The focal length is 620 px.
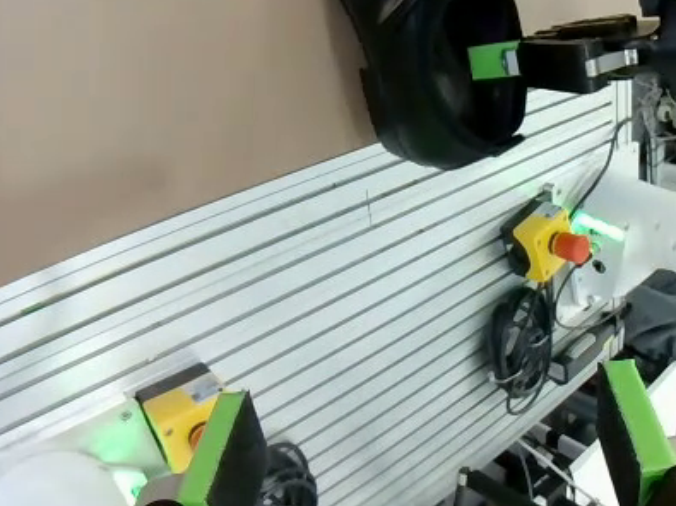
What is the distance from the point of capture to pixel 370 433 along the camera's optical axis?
751 millimetres

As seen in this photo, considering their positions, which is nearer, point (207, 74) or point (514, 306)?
point (207, 74)

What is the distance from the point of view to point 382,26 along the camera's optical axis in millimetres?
354

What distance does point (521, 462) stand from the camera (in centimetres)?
94.6

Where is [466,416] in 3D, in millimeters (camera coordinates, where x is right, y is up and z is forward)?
(180, -237, 862)

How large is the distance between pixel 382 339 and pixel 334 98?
368mm

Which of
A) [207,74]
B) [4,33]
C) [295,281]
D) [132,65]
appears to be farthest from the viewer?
[295,281]

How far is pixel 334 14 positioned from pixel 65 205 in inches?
8.37

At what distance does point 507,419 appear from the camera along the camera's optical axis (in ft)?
3.042

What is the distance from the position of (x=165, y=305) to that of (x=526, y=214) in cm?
48.6

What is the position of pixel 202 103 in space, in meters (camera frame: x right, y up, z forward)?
(-0.084, 0.089, 0.366)

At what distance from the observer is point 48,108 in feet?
1.027

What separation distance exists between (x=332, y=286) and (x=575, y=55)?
0.401 meters

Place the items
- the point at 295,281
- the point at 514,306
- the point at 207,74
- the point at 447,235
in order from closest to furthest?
the point at 207,74 → the point at 295,281 → the point at 447,235 → the point at 514,306

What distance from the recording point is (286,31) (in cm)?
38.2

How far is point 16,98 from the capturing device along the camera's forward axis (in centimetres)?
30.1

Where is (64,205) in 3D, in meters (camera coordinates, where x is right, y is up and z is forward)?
(-0.159, 0.025, 0.335)

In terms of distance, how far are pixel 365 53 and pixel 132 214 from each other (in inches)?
7.02

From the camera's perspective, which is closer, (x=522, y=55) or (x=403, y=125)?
(x=522, y=55)

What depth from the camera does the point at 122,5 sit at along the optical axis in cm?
31.9

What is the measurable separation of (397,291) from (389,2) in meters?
0.413

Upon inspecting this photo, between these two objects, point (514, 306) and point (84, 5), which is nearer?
point (84, 5)

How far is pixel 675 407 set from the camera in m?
1.145
